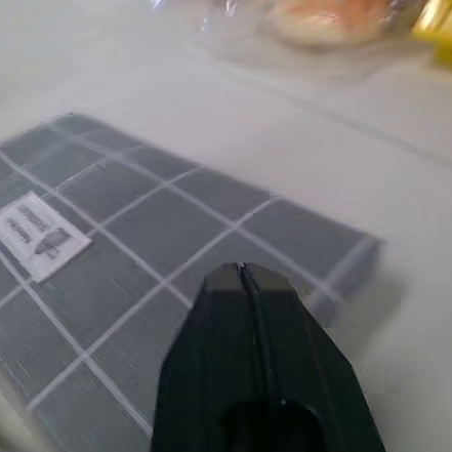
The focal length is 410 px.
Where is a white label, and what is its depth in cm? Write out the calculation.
Location: (43, 241)
Edges: (12, 253), (58, 213)
Size in pixels = √((58 - 12)² + (253 - 213)²) = 61 px
Actual size ≈ 2.6 cm
Depth = focal length × actual size / size in pixels = 410 × 2.6 / 61 = 17.5 cm
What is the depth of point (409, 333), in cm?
14.2
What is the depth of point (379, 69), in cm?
31.2
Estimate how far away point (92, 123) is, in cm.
26.3
